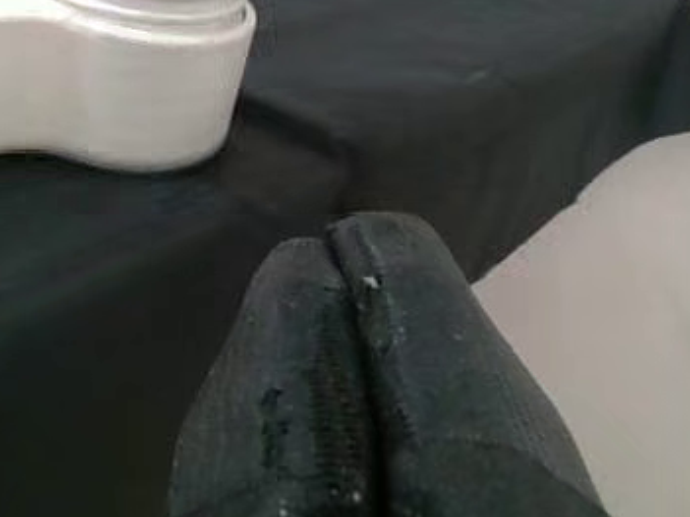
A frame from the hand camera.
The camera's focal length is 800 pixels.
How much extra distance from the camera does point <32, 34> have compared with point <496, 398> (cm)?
13

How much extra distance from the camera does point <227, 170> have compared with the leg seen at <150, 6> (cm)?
4

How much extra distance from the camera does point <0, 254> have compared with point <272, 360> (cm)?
12

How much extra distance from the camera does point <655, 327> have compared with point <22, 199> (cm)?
44

